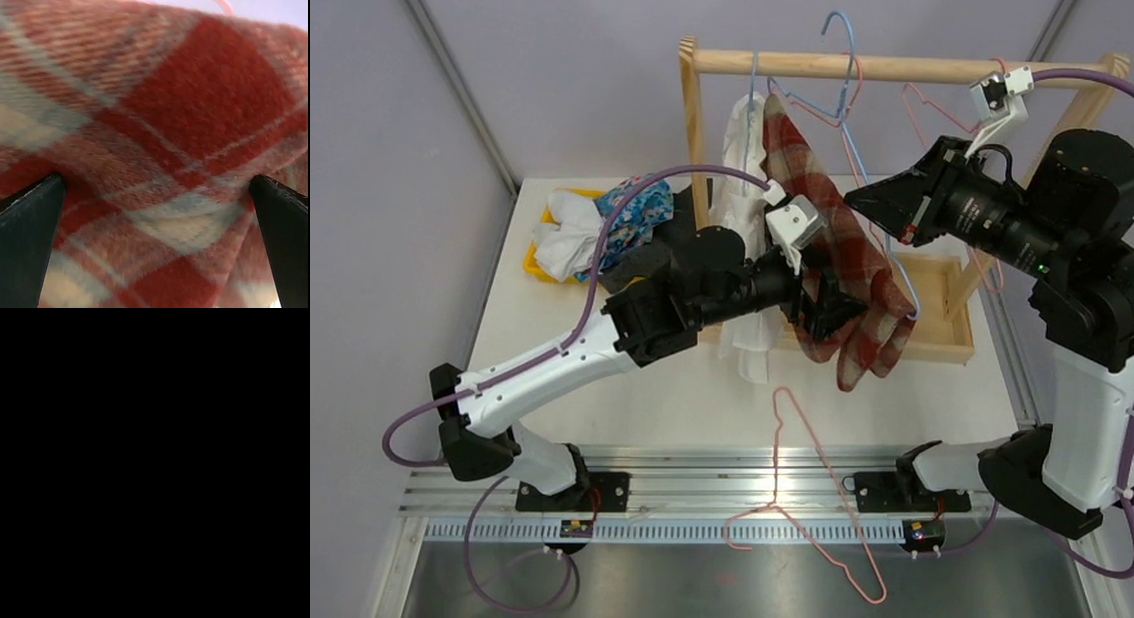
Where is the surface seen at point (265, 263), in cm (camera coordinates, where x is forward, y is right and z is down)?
(16.0, 5.6, 5.5)

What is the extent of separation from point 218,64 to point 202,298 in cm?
11.3

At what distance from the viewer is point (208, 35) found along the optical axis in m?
0.11

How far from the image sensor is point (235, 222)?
146mm

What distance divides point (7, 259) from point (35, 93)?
5.6 cm

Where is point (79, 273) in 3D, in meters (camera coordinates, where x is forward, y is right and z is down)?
(0.160, -0.036, 0.058)

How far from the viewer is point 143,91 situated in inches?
4.47

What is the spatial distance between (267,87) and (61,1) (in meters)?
0.08

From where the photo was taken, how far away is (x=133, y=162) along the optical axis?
130 mm

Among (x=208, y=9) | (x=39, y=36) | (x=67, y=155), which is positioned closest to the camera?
(x=39, y=36)

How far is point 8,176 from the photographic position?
143mm

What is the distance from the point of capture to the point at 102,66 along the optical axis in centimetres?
11.0

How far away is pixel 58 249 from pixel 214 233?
0.07 m

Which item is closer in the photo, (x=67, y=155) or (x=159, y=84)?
(x=159, y=84)

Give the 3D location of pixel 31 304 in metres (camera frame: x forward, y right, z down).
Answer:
(0.119, -0.044, 0.054)

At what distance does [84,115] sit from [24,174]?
45 millimetres

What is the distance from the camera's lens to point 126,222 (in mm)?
149

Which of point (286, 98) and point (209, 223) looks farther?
point (209, 223)

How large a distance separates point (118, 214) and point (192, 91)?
0.07 meters

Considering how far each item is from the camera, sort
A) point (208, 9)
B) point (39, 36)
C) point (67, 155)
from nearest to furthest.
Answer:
1. point (39, 36)
2. point (67, 155)
3. point (208, 9)

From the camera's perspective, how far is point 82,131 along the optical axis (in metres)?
0.12

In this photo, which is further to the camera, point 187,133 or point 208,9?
point 208,9

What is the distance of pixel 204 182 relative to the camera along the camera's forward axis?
12.8 centimetres
